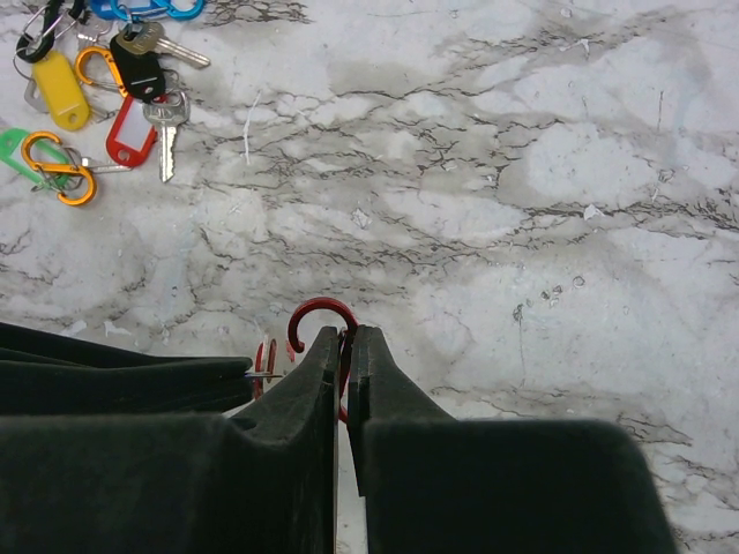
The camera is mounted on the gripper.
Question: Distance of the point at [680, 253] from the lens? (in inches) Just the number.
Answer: 9.3

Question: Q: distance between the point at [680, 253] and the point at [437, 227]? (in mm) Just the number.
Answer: 128

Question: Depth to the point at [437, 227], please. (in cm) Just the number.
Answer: 24.7

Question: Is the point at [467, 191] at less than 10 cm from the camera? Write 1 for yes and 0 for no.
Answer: 0

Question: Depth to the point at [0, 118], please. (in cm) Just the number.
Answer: 27.1

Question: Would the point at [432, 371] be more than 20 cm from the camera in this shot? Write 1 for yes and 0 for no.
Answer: 1

